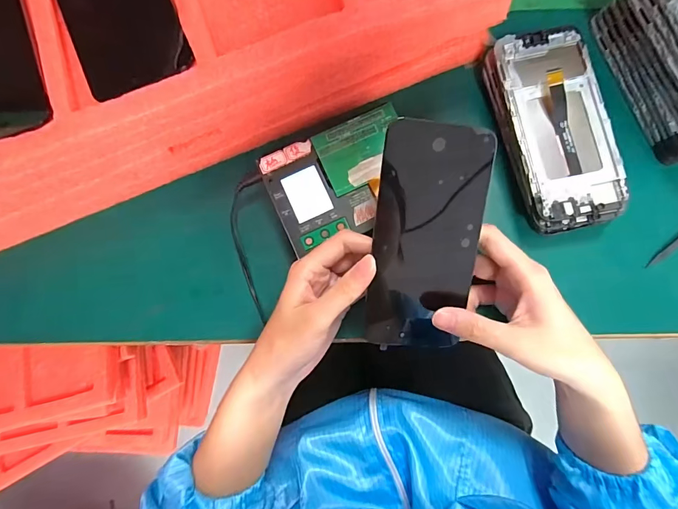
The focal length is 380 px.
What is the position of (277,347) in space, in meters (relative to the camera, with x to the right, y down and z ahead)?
(-0.040, 0.063, 0.265)

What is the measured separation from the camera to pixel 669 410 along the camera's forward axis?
107.5 cm

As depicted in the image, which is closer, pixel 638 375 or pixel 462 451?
pixel 462 451

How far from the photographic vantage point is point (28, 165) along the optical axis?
10.21 inches

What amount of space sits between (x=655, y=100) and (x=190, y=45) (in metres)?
0.377

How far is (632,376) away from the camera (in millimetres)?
1142

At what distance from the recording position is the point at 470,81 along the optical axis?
33.8cm

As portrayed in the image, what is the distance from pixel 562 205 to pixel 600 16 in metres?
0.201

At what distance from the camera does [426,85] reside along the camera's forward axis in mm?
341

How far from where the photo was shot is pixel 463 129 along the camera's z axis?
9.32 inches

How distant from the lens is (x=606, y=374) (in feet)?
0.843

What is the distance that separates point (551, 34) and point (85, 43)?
36.1cm

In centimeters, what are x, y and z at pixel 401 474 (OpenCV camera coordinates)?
(6.0, 20.4, 35.8)

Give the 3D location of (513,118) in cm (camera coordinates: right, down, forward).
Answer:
(14.4, -11.1, 29.3)

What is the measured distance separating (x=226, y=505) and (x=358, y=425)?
0.127 meters

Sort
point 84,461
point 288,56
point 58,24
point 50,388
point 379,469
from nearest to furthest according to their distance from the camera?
point 288,56, point 58,24, point 379,469, point 50,388, point 84,461

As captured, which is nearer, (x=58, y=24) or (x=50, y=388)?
(x=58, y=24)

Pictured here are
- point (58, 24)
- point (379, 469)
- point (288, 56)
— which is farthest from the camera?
point (379, 469)

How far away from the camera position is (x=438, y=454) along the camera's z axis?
0.364 metres

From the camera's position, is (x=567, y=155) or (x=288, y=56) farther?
(x=567, y=155)

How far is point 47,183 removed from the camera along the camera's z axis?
0.288 meters

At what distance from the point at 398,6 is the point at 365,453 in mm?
374

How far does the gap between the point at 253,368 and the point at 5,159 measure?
8.36 inches
